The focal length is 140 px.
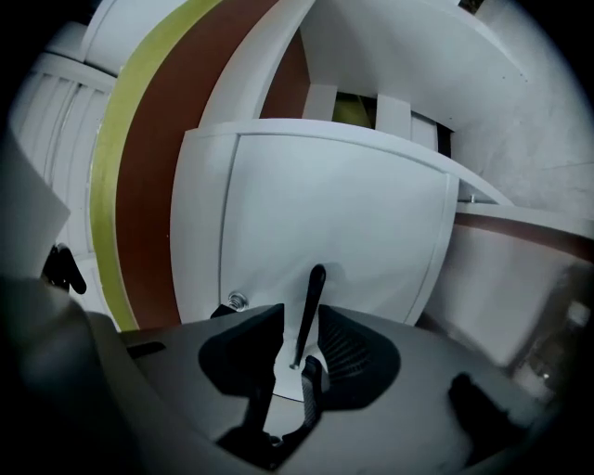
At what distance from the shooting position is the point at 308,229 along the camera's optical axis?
9.8 cm

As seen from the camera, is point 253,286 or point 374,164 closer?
point 374,164

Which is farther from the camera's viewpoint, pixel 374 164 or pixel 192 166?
pixel 192 166

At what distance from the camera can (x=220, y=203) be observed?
108 mm

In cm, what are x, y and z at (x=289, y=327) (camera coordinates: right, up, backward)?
(-1.0, -8.0, -11.3)

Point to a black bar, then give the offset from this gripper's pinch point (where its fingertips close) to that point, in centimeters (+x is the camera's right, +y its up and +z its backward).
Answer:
(311, 305), offset (1.6, -0.1, 0.1)

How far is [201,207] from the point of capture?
11.2 centimetres

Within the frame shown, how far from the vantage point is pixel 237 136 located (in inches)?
3.82

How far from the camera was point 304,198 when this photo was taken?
0.314 feet

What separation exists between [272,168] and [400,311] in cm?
15.3

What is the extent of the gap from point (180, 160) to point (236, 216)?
3.86 inches

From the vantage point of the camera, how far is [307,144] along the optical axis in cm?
8.9

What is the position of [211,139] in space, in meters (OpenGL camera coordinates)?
(-0.083, 0.091, -0.101)

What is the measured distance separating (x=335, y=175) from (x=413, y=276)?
96mm

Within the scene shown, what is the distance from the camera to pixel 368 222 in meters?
0.090

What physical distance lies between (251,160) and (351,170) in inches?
2.94

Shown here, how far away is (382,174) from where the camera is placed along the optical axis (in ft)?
0.274
